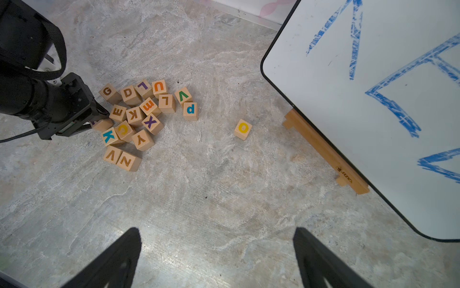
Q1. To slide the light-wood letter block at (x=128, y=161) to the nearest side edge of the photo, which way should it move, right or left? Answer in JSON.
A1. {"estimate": "left"}

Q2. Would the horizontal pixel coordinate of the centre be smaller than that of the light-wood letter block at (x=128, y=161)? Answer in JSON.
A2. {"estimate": "no"}

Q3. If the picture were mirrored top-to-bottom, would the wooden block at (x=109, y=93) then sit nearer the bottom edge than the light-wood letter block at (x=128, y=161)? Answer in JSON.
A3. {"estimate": "yes"}

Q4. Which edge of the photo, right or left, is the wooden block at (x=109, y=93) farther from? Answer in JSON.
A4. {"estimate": "right"}

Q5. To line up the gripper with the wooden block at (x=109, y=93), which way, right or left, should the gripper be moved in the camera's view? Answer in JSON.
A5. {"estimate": "left"}

